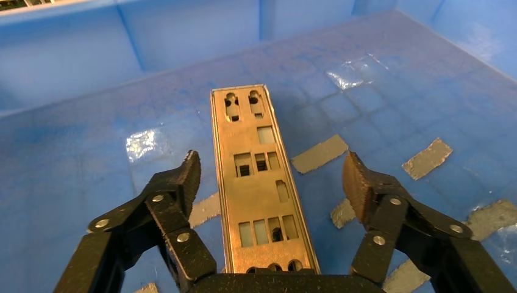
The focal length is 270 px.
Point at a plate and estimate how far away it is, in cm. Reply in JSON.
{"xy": [260, 189], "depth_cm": 15.9}
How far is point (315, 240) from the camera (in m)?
0.161
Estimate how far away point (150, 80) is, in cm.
25.5
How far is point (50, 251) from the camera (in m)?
0.157
